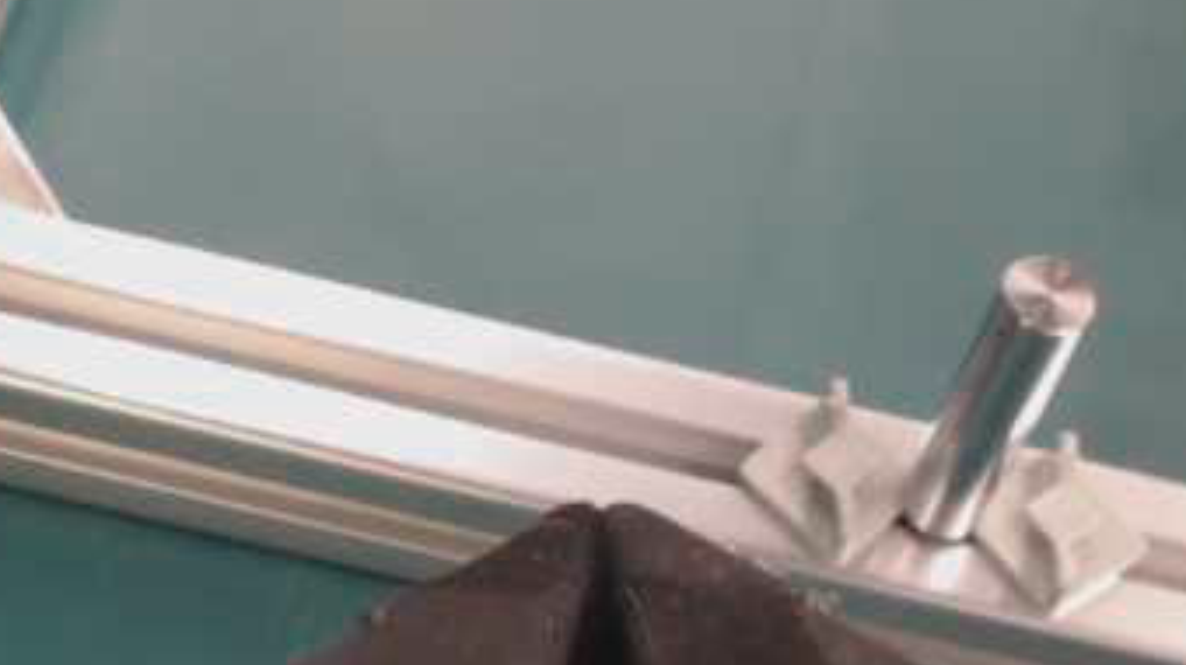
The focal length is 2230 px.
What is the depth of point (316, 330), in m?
0.33
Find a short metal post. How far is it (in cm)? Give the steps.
Pixel: (1044, 302)
Opposite edges: (956, 377), (1037, 418)
Apparent size = sqrt((1037 - 956)^2 + (418 - 377)^2) = 91 px
Physical size ≈ 1.2 cm
Distance from the camera = focal length * physical size / apparent size = 2230 * 1.2 / 91 = 29.4 cm
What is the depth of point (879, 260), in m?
0.38
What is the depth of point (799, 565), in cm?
31.8
